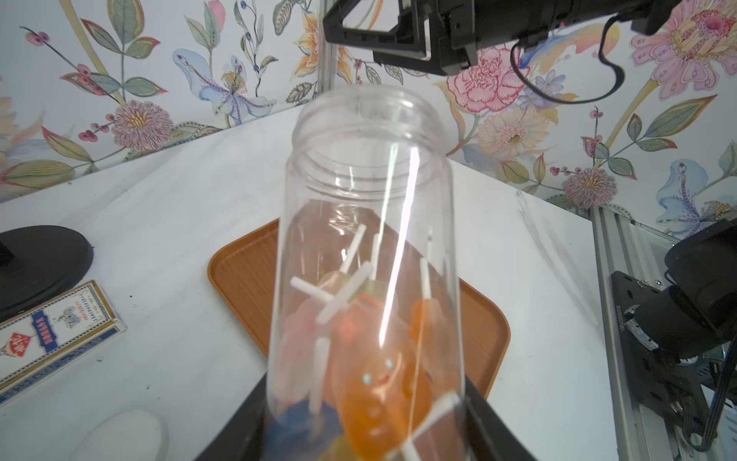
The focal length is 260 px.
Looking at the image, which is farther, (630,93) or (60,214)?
(630,93)

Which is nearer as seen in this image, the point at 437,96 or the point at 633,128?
the point at 633,128

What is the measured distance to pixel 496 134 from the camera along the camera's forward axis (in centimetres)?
59.7

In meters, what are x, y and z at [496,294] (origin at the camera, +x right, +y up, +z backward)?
(0.176, -0.088, -0.345)

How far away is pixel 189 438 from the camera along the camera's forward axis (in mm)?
199

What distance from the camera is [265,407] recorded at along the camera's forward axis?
74 millimetres

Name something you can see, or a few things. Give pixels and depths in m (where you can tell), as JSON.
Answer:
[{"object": "tray", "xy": [238, 271], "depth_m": 0.303}, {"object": "candies", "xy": [374, 370]}, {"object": "jar", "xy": [367, 180]}]

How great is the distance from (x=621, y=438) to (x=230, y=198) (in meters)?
0.526

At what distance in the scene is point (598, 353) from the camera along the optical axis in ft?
1.004

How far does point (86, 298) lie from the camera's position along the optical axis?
0.242 meters

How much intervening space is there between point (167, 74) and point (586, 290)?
2.438 ft

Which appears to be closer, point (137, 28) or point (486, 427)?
point (486, 427)

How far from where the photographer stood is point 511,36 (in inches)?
6.77

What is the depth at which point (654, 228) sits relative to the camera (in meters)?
0.522

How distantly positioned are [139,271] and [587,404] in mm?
497

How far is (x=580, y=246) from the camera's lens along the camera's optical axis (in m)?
0.444

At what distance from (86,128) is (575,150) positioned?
865mm

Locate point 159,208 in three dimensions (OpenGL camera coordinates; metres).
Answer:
(-0.285, 0.022, -0.357)
